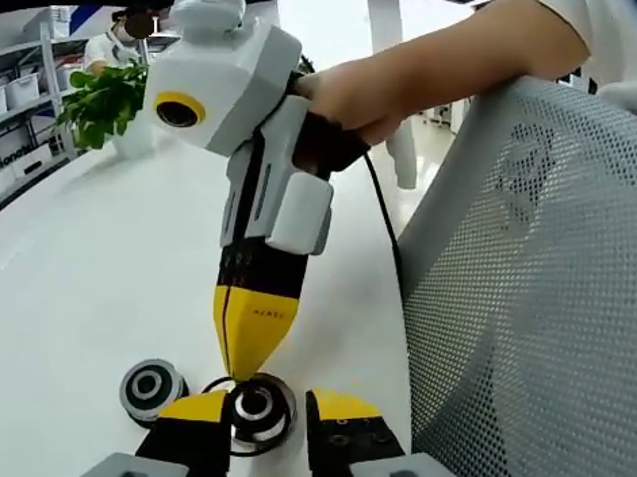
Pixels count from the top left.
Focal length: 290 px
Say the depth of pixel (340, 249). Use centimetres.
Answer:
The distance between the lens and pixel (340, 249) is 26.4 centimetres.
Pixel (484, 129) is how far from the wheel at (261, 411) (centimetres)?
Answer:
As the crow flies, the wheel at (261, 411) to pixel (484, 129) is 24.7 centimetres.
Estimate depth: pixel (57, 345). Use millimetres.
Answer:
Pixel (57, 345) is at a depth of 157 millimetres.
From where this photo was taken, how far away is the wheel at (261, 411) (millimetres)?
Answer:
From the viewpoint of this photo, the wheel at (261, 411) is 121 millimetres away.
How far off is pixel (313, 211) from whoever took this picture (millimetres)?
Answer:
Relative to the camera, pixel (313, 211) sits at a depth of 117 millimetres.
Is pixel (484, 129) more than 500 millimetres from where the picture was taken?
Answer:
no
